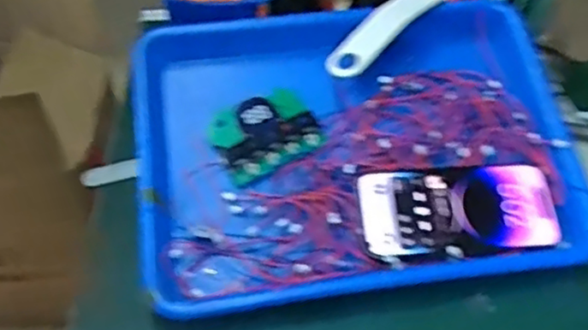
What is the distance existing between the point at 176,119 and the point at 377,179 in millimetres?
169

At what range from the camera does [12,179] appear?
1.07 m

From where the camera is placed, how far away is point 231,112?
21.69 inches

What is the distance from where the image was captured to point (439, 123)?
0.55m

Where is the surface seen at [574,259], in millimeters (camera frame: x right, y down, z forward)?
(198, 67, 477)

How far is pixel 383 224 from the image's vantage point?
0.50 meters

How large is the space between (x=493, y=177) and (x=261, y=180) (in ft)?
0.58

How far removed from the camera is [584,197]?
49.7cm

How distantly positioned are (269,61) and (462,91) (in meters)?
0.17

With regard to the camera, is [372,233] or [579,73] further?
[579,73]

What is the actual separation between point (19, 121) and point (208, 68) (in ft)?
1.70

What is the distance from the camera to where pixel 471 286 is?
1.541ft

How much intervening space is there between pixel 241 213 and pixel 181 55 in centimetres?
15.1

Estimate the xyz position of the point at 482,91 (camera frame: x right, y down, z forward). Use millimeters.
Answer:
(157, -62, 561)

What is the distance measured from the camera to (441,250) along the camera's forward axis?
1.597 feet

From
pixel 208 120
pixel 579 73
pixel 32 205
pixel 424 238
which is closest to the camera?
pixel 424 238

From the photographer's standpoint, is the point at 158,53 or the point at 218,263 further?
the point at 158,53

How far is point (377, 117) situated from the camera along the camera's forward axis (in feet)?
1.81

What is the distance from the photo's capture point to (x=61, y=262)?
1218mm

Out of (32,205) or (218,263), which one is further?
(32,205)

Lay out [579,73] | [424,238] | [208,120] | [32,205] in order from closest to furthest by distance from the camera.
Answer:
[424,238] → [208,120] → [579,73] → [32,205]

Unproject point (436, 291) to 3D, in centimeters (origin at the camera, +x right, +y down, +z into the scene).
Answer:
(9.8, 8.8, 46.7)

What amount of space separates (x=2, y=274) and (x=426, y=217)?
95.4 cm
